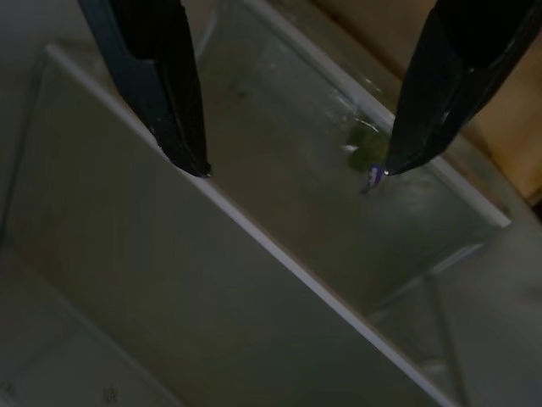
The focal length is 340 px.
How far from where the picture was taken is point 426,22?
0.080 m

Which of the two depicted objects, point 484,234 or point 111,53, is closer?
point 111,53

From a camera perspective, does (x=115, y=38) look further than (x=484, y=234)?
No

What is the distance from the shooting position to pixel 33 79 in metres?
0.242

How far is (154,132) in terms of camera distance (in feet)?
0.272

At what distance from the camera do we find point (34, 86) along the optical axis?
246 millimetres

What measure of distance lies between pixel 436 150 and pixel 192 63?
0.222 feet

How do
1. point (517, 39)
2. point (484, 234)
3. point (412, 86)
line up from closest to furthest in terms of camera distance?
point (517, 39) → point (412, 86) → point (484, 234)

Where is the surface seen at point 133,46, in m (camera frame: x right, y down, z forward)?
(-0.027, -0.032, 0.064)

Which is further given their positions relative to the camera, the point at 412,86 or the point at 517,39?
the point at 412,86

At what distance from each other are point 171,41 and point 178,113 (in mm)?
15

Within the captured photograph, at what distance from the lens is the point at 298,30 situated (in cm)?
39.9

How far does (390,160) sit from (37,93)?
0.886ft

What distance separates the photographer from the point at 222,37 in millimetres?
438

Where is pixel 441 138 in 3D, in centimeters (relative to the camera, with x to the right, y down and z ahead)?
(4.2, -1.8, 8.3)

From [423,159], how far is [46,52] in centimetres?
26.5

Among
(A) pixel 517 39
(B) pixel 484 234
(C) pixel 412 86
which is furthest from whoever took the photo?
(B) pixel 484 234

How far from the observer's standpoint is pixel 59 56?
239 millimetres

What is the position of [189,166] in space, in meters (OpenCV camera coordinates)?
(-0.024, -0.013, 0.098)

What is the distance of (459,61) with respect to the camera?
0.068m

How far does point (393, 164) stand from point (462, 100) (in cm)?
3.5

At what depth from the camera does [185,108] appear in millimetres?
83
